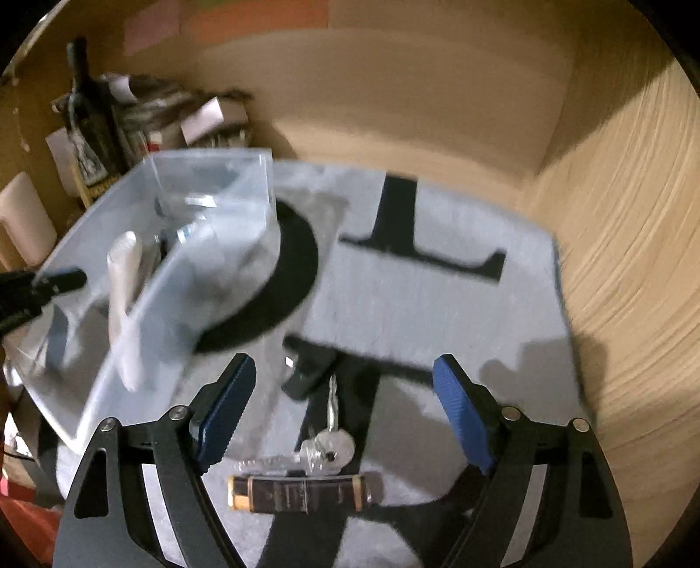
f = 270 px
1. Measure how far the brown case at pixel 302,494 and the grey mat at pixel 438,306 are from each other.
7 inches
2. How far back from the lens is the brown case at pixel 302,494?
5 inches
3. How far does the grey mat at pixel 438,306 lie from the point of view of this shot?
8 inches
4. Tell me the distance between the camera and the spot at pixel 197,359.
7 inches
5. what is distance of the spot at pixel 507,451 to the camera
2 inches
6. How far from the camera would you say the spot at pixel 254,188 is?
9 inches
7. Check: the spot at pixel 475,381 nearer than 3.6 inches to camera? Write 1 for yes and 0 for no.
0
